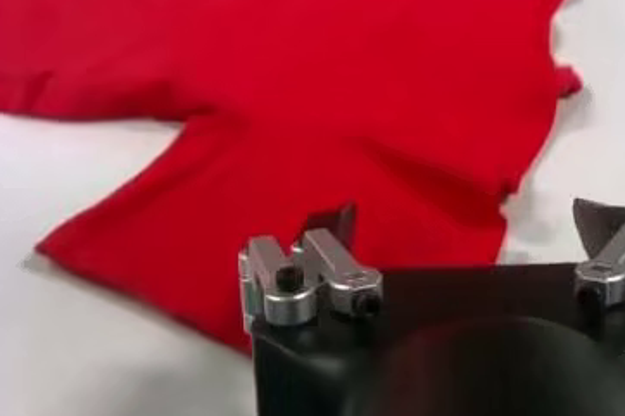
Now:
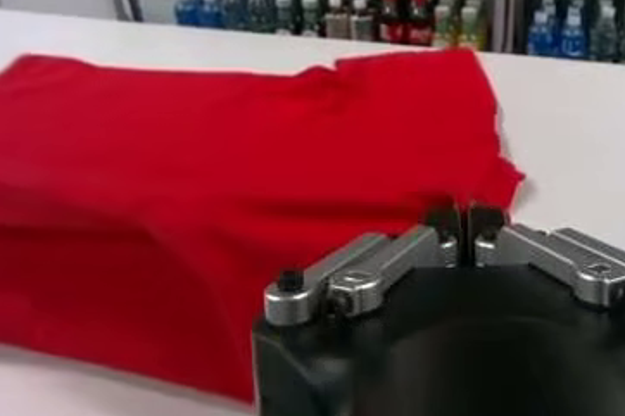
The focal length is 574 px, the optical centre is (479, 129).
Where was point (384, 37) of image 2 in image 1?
out of view
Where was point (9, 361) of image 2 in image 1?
[13, 121]
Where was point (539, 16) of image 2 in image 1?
out of view
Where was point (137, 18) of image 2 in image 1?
out of view
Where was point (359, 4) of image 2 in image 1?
out of view
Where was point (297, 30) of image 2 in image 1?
out of view
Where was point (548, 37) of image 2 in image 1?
out of view
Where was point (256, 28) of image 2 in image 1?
out of view
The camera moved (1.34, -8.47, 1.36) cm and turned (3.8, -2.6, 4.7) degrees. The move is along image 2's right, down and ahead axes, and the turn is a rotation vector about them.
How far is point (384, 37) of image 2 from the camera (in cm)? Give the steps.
Match in image 1: out of view, so can't triangulate
Depth by eye: about 151.3 cm
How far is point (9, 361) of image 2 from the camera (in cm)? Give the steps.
Match in image 1: (13, 121)
Lens distortion: too large to triangulate
Depth by eye: about 29.4 cm
